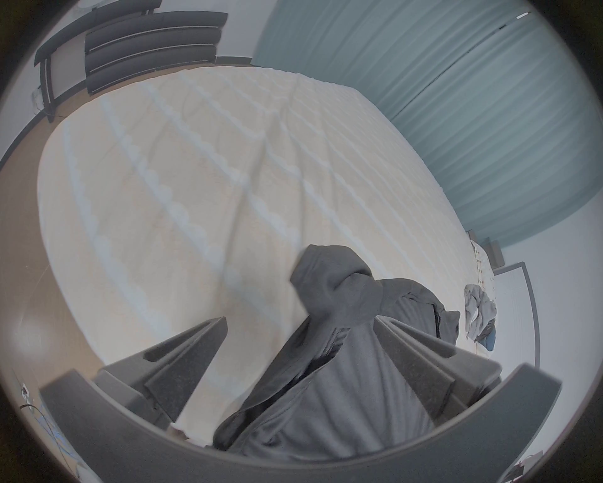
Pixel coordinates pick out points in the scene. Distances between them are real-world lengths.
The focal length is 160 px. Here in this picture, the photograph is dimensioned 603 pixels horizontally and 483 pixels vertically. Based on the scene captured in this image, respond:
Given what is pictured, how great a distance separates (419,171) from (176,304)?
3.115 feet

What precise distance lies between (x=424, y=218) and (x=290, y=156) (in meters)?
0.457

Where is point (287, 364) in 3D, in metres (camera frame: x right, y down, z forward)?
(-0.013, 0.114, 0.130)

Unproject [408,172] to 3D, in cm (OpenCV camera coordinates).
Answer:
(40.5, -26.3, 52.2)

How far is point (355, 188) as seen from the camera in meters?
0.284

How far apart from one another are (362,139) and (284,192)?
371 mm

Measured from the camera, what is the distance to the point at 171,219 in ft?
0.423

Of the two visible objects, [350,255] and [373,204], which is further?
[373,204]

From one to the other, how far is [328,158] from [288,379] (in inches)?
12.95

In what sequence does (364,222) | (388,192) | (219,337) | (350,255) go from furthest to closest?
(388,192)
(364,222)
(350,255)
(219,337)

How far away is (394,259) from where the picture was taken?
0.272 metres

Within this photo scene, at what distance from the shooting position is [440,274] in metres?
0.375

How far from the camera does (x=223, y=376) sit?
108 mm

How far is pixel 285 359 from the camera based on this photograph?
134 mm

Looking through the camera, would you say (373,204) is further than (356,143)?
No

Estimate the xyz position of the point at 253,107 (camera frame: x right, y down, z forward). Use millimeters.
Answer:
(-88, -248, 241)

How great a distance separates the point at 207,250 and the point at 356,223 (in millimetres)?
210

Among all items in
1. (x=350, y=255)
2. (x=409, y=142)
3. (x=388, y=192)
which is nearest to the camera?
(x=350, y=255)

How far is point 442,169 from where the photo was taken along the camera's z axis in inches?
39.61

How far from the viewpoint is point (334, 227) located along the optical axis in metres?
0.223

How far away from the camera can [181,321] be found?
0.108m

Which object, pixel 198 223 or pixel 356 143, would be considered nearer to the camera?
pixel 198 223

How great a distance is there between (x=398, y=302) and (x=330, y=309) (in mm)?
142
